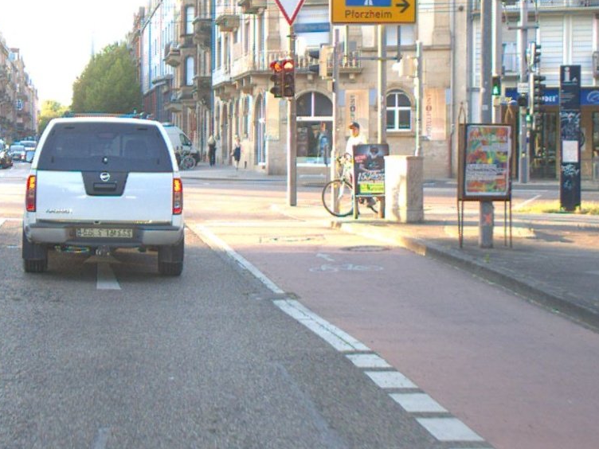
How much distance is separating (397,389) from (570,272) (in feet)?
20.7

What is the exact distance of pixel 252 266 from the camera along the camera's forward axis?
53.6ft

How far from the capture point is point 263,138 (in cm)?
6479

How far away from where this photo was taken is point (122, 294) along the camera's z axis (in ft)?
43.0

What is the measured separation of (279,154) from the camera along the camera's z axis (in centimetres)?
6084

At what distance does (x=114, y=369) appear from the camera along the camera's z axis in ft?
27.8

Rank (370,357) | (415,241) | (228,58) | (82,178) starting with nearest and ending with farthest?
(370,357), (82,178), (415,241), (228,58)

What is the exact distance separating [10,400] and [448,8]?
173ft

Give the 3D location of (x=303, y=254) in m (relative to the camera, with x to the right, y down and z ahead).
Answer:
(0.05, 0.37, 17.50)

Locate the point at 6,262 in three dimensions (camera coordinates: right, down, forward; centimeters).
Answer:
(-364, 47, 1583)

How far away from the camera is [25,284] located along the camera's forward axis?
44.6ft

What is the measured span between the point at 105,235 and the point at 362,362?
5561 mm

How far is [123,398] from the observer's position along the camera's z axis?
765 centimetres

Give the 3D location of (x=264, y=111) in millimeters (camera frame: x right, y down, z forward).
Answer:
(-1674, -5136, 61598)

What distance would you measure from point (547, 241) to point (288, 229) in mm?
5457

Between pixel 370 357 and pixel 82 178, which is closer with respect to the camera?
pixel 370 357

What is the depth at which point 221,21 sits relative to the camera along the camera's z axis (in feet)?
239

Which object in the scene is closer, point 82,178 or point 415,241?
point 82,178

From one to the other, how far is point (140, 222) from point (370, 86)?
46265mm

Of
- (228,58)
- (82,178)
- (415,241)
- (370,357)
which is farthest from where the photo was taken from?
(228,58)

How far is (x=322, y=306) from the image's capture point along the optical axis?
12495 millimetres

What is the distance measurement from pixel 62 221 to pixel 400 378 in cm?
635
